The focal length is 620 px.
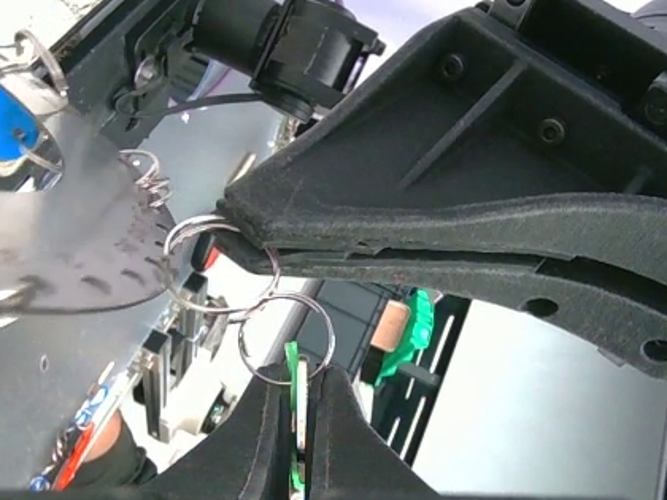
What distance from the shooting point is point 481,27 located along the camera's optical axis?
0.157 metres

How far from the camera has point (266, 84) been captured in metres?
0.497

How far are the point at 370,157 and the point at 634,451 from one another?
11.097 feet

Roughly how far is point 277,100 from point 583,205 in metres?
0.396

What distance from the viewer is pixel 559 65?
0.156m

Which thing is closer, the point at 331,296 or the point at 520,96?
the point at 520,96

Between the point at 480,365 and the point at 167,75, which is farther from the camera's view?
the point at 480,365

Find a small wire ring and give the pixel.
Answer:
[200, 246]

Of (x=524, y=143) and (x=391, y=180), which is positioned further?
(x=524, y=143)

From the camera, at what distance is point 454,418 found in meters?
2.990

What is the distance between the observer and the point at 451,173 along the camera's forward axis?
0.469 feet

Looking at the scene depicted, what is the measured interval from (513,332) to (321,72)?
2.972 meters

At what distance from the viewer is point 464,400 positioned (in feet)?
9.969

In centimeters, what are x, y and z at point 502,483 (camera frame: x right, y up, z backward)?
(80.2, -110.6, -286.4)

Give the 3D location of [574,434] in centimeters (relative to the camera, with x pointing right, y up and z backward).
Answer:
(119.5, -91.4, -301.4)

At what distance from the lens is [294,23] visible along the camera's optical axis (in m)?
0.484

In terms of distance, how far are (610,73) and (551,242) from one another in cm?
5.3

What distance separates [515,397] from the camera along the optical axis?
307.3 cm
